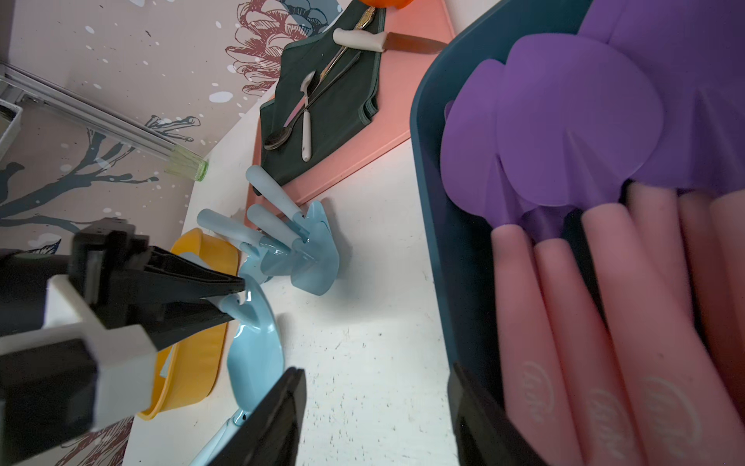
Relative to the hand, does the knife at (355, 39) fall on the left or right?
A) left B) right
A
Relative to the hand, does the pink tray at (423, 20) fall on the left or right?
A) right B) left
A
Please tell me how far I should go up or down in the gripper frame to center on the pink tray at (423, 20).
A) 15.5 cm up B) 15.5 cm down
A
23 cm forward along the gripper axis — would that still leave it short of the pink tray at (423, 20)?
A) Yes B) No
A
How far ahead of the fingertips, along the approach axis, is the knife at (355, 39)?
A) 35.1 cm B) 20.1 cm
A
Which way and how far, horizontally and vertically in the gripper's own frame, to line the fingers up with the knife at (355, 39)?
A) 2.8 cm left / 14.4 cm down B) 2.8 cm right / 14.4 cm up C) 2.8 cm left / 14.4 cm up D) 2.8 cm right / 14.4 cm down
C
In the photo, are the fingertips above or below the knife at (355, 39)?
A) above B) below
B
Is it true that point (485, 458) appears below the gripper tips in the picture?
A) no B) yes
B
